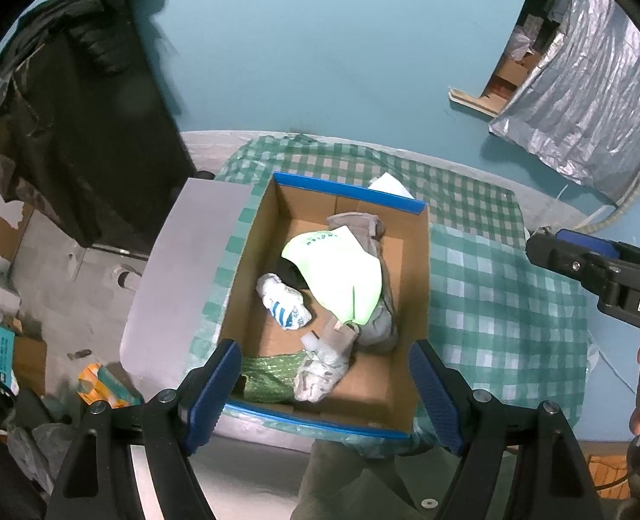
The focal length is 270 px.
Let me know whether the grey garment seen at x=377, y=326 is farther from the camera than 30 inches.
No
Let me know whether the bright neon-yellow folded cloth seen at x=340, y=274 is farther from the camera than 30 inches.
No
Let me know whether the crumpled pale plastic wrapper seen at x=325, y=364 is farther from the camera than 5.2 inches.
Yes
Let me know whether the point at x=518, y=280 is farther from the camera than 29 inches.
No
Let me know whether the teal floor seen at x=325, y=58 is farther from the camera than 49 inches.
No
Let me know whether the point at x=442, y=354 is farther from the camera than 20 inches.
No
